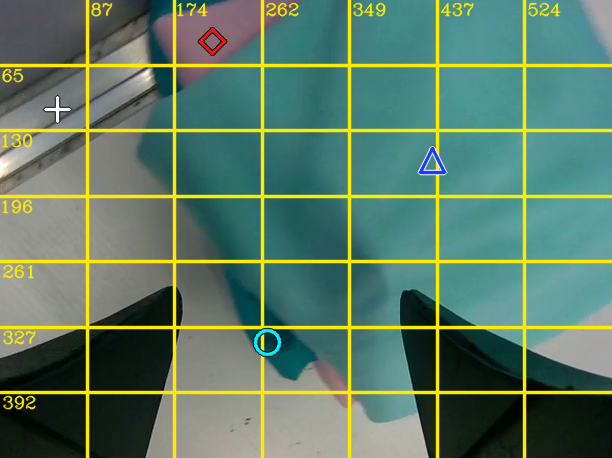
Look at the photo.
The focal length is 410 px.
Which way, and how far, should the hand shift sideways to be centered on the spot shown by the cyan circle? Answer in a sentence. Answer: Laterally, the spot shown by the cyan circle lies away from the gripper tips by 16 millimeters left.
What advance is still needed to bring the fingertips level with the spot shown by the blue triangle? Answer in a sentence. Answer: The remaining forward travel before the fingers are even with the spot shown by the blue triangle is 67 millimeters.
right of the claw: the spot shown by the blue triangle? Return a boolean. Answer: True
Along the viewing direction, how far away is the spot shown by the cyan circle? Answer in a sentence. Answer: The depth of the spot shown by the cyan circle is 225 millimeters.
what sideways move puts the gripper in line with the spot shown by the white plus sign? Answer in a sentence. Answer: The left/right gap between the gripper fingers and the spot shown by the white plus sign measures 115 millimeters left.
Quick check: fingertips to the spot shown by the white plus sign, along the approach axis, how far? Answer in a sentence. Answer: In the pointing direction, the distance still to close between the jaws and the spot shown by the white plus sign is 92 millimeters.
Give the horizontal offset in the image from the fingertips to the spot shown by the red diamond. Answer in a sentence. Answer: The left-right offset of the spot shown by the red diamond with respect to the end effector is 32 millimeters left.
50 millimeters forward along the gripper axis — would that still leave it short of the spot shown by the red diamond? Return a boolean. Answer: True
